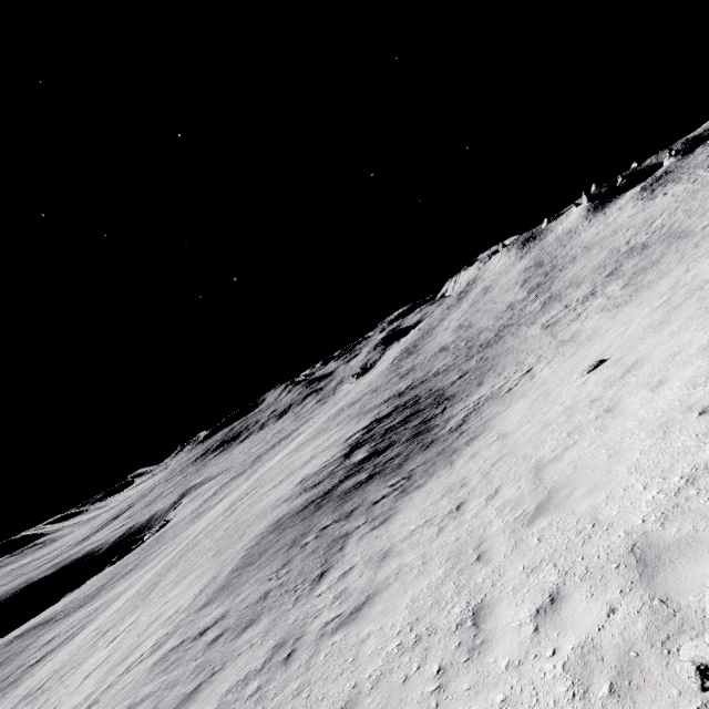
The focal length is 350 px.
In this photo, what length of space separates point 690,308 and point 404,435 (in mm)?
14302

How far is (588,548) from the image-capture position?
4.49 metres

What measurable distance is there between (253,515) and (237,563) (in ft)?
27.1

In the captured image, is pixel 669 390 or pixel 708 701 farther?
pixel 669 390

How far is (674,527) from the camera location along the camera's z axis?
151 inches

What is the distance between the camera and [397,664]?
482 centimetres

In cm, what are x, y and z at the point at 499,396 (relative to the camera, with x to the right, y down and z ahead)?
(780, 224, 1912)

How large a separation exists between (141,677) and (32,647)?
165ft

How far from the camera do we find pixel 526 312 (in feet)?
137

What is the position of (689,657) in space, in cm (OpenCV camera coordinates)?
(251, 227, 266)

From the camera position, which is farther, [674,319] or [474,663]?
[674,319]

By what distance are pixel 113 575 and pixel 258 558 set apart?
58938 millimetres

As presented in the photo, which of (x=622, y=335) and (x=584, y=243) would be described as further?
(x=584, y=243)

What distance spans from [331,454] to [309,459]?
4.16m

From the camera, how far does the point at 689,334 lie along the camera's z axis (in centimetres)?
884

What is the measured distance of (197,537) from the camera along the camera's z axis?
30.0m

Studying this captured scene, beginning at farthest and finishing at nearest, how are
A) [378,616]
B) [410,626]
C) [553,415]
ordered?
1. [553,415]
2. [378,616]
3. [410,626]

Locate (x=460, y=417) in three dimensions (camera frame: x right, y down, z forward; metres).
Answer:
(5.78, 3.42, 19.38)

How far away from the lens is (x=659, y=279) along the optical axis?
18.5m

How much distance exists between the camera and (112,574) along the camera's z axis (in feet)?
184

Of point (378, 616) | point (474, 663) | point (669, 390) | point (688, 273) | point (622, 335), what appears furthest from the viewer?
point (688, 273)

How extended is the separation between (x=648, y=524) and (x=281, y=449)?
77272 millimetres

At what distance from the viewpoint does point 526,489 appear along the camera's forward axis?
7262mm
